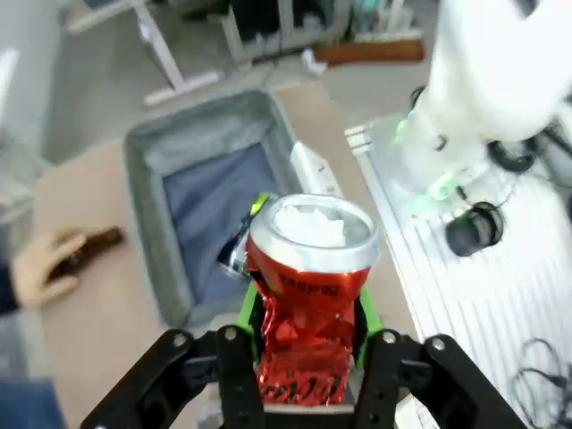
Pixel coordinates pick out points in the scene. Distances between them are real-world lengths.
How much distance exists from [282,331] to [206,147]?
412 millimetres

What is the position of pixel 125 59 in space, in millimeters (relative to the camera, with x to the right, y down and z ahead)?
(-1038, -1035, 1744)

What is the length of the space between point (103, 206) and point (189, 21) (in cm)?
180.3

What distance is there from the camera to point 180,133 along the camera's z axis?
45.5 cm

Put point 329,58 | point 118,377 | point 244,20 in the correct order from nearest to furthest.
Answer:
point 118,377, point 244,20, point 329,58

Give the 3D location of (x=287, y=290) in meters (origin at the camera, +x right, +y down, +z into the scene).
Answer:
(0.000, 0.025, 0.113)

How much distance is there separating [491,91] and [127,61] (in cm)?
210.1

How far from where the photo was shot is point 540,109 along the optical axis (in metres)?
0.25

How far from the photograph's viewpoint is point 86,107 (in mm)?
1658

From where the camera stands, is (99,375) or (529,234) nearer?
(99,375)

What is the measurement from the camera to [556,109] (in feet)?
0.81

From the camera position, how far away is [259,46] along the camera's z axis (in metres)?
1.46

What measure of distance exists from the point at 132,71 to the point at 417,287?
1934mm

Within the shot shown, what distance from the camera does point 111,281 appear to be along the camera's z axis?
45.4cm

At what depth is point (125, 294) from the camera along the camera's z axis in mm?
447

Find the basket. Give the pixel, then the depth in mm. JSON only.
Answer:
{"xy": [156, 170], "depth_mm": 473}

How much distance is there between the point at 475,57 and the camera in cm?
28.0

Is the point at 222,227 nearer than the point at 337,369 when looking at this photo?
No

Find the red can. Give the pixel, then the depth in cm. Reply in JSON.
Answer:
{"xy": [308, 286], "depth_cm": 10.8}
